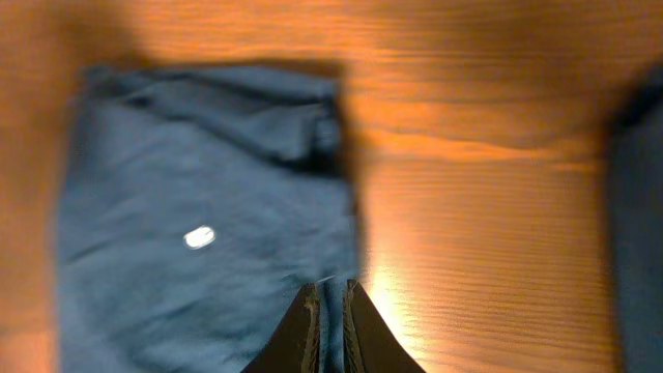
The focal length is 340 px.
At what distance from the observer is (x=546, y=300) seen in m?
0.263

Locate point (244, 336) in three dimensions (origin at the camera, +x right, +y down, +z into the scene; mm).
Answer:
(-72, 130, 287)

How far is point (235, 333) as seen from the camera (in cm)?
28.9

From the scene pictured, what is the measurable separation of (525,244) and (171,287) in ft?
0.986

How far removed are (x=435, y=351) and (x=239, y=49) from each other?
30.3 centimetres

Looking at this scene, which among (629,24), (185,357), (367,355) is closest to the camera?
(367,355)

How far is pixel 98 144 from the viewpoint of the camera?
0.987 ft

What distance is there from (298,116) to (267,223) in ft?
0.301

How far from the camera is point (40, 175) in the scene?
320 mm

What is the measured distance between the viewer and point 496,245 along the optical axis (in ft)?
0.873

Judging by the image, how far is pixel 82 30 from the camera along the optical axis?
1.005 ft

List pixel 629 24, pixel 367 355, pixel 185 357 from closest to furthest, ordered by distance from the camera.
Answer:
1. pixel 367 355
2. pixel 629 24
3. pixel 185 357

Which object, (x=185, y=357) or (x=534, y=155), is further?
(x=185, y=357)

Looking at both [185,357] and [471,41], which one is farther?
[185,357]

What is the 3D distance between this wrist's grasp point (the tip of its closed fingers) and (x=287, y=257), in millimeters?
190

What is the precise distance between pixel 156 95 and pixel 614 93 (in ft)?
1.206

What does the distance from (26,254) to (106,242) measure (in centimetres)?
9.8

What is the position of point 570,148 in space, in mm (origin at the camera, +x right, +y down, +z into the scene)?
(185, -28, 255)

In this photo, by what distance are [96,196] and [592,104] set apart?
1.377ft

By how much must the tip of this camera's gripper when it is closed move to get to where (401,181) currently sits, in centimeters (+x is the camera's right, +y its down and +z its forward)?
(6.0, -3.8, 17.9)

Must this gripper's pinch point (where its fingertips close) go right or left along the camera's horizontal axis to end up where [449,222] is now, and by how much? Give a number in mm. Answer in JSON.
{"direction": "right", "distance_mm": 97}

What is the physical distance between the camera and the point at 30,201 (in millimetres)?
323

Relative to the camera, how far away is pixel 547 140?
10.11 inches

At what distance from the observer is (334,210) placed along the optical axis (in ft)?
0.889

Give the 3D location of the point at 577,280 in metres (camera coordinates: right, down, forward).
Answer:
(0.194, 0.074, 0.259)

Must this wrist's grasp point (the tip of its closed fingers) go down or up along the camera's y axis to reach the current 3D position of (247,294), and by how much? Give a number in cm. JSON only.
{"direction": "down", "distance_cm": 5.9}

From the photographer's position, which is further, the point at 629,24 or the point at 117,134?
the point at 117,134
